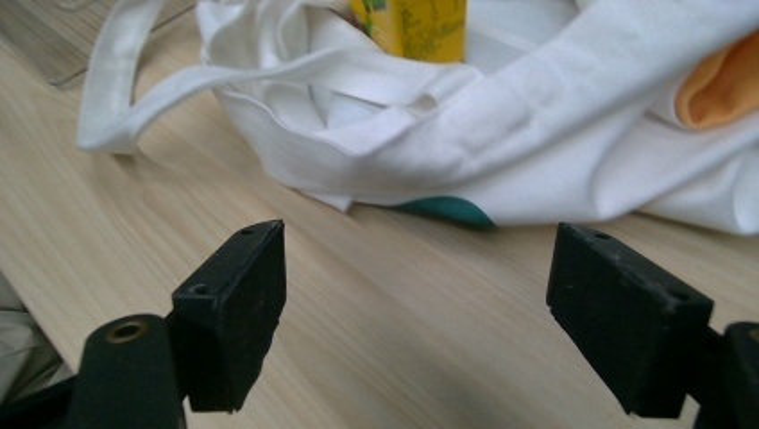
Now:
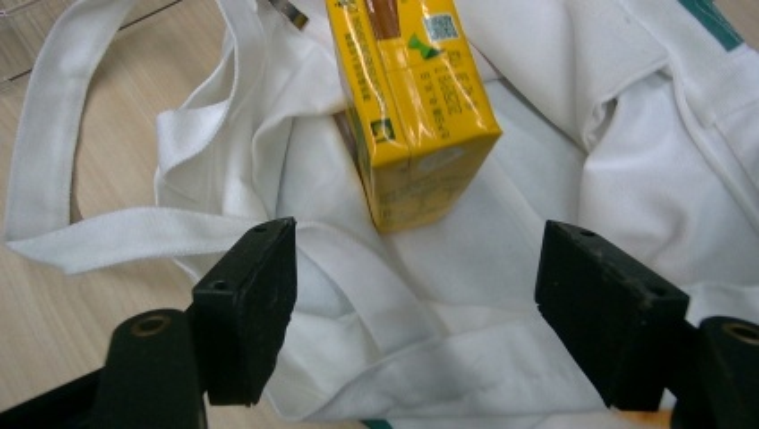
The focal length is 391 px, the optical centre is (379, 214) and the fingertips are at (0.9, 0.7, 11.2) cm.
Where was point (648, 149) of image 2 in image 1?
out of view
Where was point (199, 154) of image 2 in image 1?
[235, 23]
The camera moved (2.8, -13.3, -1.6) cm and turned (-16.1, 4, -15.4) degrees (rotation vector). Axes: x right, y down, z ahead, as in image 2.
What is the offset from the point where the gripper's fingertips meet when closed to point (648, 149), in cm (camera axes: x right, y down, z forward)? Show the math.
In image 1: out of view, so can't triangulate
Estimated depth ≈ 19.1 cm
Right of the camera ≈ 13.3 cm
Down from the camera ≈ -3.2 cm
Offset = (right, down, depth) − fingertips = (13.3, -3.2, 19.1) − (0.9, 0.7, 11.2) = (12.4, -3.9, 7.9) cm
Is that point where the fingertips would close? no
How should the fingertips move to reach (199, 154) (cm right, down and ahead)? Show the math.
In image 1: (235, 23)
Lens distortion: small
Without the rotation = (235, 23) rotated by (16.1, -4, 15.4) degrees = (254, -195)
Disparity in y = -195 − 154 = -349 px
Pixels from centre = -195 − 214 = -409 px
Depth = (focal length × move down − pixels from centre × move ahead) / disparity = (391 × (-13.3) − (-409) × (-1.6)) / (-349) = (-5200.3 − 654.4) / (-349) = -5854.7 / (-349) = 16.8 cm
Right of the camera = (x − centre x) × depth / focal length = (199 − 379) × 16.8 / 391 = -7.7 cm
Down from the camera = (y − centre y) × depth / focal length = (154 − 214) × 16.8 / 391 = -2.6 cm
Offset = (right, down, depth) − fingertips = (-7.7, -2.6, 16.8) − (0.9, 0.7, 11.2) = (-8.6, -3.3, 5.6) cm
Is that point where the fingertips would close? no
